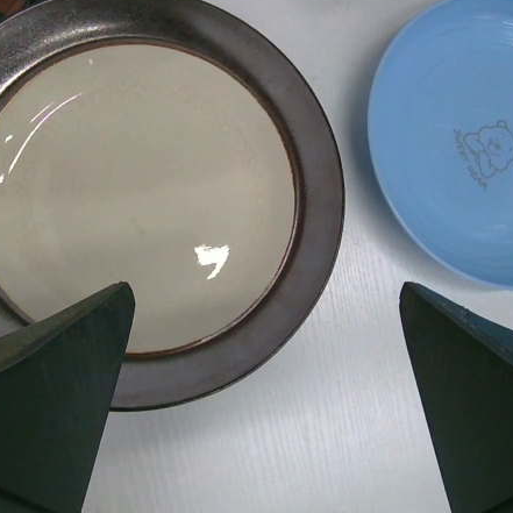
is the robot hand on the right or left of the blue plate @ [506, 141] in this shot?
A: right B: left
B
Relative to the brown-rimmed plate @ [128, 176], is the gripper on the right or the left in this photo?
A: right B: left
A
